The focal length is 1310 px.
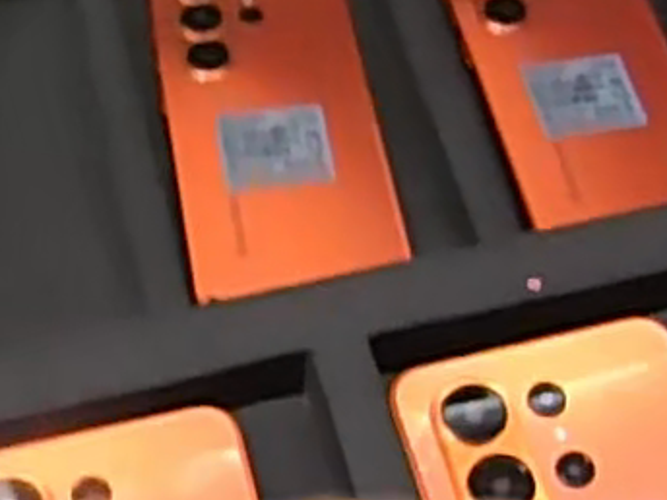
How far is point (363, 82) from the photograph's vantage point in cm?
50.6

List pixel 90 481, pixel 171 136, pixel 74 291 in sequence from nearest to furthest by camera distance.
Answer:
pixel 90 481, pixel 74 291, pixel 171 136

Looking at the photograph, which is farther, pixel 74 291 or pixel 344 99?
pixel 344 99

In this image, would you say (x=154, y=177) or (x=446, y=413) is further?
(x=154, y=177)

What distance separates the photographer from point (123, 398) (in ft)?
1.057

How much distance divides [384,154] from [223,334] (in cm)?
17.2

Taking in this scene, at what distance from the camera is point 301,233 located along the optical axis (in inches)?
18.41

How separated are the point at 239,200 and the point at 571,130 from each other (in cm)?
12.8

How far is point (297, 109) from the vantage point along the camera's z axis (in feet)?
1.635

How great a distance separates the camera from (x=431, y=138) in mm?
489

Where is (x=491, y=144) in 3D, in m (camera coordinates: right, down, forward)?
(0.058, -0.039, 0.492)

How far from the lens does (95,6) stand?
0.504 meters

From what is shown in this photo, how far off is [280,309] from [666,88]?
0.235 meters

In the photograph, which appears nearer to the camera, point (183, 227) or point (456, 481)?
point (456, 481)

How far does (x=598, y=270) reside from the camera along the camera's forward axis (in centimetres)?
34.0

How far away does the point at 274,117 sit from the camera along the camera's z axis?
49.6cm

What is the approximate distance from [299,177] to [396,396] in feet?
0.541

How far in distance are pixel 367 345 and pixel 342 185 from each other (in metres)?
0.162

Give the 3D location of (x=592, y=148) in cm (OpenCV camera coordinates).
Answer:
(9.6, -3.8, 49.7)

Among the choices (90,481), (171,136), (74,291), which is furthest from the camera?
(171,136)

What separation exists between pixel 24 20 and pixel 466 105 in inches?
7.15

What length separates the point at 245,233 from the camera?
0.467m

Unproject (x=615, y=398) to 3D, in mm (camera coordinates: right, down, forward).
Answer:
(72, 38, 335)
